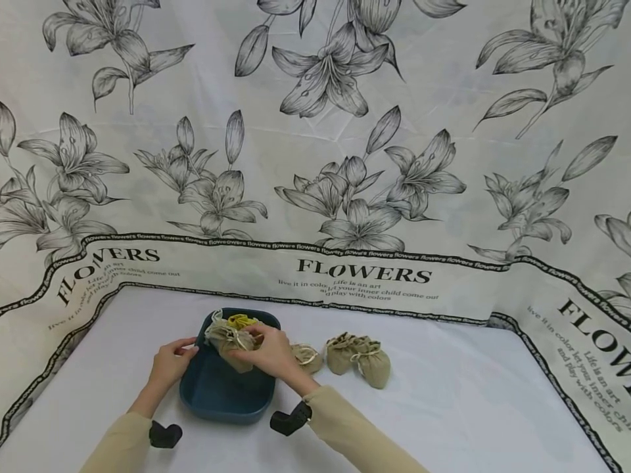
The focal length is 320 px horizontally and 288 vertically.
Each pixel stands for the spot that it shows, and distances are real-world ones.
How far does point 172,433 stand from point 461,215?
63.2 centimetres

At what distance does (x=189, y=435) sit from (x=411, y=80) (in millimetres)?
715

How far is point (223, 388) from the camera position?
59.1 cm

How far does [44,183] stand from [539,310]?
104.4 cm

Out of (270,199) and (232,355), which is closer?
(232,355)

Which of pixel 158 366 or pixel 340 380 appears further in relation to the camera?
pixel 340 380

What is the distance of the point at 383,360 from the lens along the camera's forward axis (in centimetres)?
63.9

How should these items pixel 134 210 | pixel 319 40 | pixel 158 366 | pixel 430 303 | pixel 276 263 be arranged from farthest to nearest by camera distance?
pixel 430 303 > pixel 276 263 > pixel 134 210 > pixel 158 366 > pixel 319 40

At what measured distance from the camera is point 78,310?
0.60 meters

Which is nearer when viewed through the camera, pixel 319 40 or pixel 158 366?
pixel 319 40

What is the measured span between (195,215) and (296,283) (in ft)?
0.97

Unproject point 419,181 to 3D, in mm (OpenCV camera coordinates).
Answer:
(181, -108, 594)

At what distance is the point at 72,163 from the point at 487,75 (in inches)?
26.51

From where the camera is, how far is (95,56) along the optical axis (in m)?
0.43

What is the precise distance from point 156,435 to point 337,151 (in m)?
0.55

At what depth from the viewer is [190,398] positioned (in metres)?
0.55

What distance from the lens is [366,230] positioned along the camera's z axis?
0.66 m

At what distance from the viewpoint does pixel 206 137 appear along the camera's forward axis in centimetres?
52.5

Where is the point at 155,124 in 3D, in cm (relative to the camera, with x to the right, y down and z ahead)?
(-26.7, -21.0, 49.9)

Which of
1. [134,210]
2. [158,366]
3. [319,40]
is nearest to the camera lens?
[319,40]

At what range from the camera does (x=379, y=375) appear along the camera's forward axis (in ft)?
2.09

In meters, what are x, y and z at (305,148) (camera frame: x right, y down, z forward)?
(-0.018, -0.164, 0.536)

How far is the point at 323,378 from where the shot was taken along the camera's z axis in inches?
25.37
